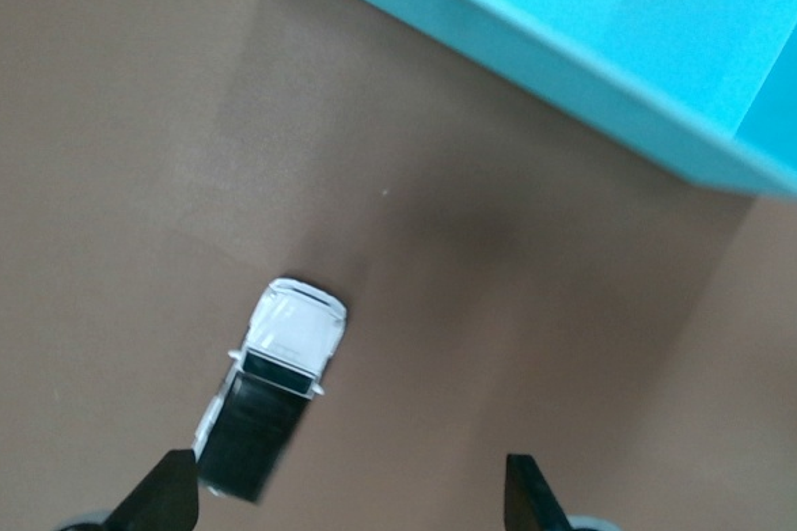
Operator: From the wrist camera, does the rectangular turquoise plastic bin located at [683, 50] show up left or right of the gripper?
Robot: Right
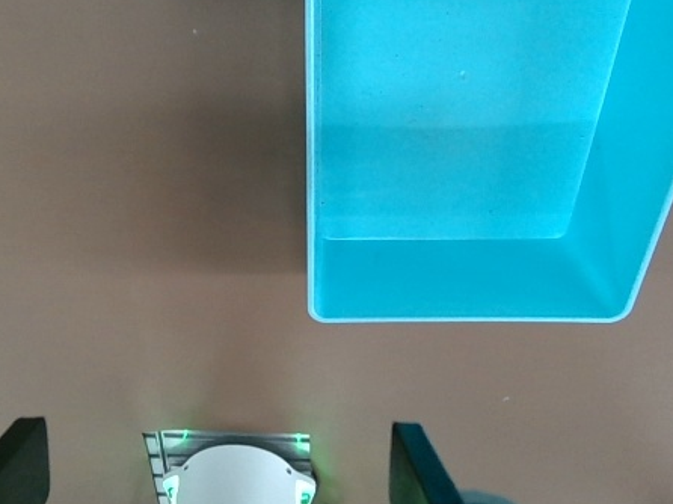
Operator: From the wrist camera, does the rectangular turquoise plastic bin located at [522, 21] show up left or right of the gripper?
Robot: Right
